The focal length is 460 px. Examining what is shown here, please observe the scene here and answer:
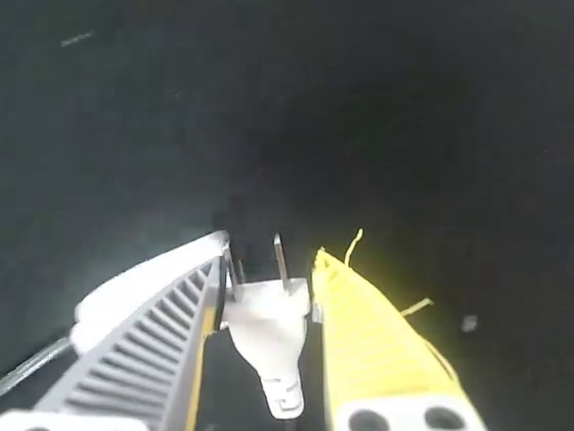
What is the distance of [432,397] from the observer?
79 millimetres

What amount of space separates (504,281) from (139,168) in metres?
0.15

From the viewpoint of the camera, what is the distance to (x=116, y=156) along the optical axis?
0.591 ft

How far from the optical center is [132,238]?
0.18 m

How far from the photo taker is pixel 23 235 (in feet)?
0.59

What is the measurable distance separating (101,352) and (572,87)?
0.651 feet

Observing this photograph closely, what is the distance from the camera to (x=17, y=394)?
18.1cm

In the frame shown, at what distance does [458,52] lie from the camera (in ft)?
0.61

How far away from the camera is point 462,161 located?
0.19m

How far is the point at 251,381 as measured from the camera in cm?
18.5

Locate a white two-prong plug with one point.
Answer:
[266, 326]

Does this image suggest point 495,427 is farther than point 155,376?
Yes

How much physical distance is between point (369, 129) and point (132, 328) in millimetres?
124

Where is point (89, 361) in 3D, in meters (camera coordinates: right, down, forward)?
(-0.037, 0.028, 0.089)

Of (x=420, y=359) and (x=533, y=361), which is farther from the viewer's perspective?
(x=533, y=361)

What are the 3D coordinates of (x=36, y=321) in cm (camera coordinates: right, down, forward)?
(-9.7, 4.1, 18.0)
